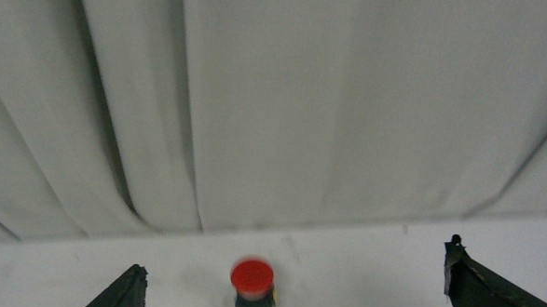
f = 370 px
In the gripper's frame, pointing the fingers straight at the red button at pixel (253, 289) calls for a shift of 0.5 centimeters left and 16.3 centimeters down.
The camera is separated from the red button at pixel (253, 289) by 31.1 centimeters.
